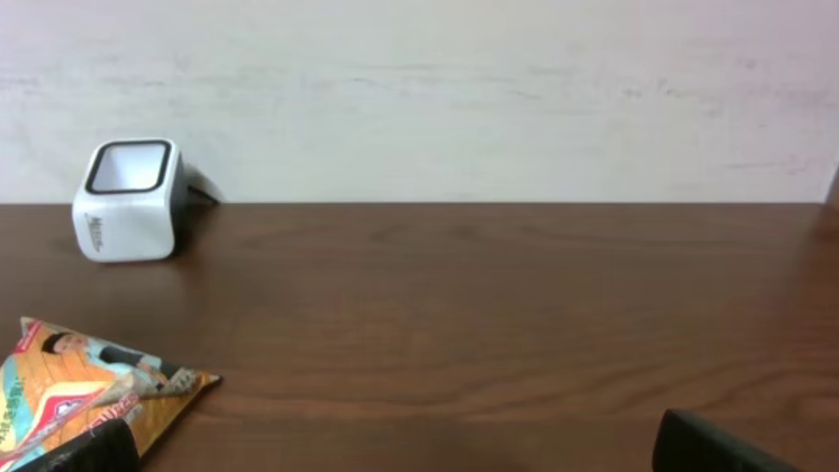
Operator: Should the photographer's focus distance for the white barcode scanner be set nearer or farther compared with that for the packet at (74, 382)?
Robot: farther
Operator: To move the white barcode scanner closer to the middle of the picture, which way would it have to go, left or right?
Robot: right
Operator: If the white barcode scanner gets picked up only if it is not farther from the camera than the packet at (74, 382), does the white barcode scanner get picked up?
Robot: no
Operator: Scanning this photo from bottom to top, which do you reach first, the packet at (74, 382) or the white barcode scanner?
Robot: the packet
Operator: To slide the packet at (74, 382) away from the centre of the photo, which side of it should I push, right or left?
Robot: right
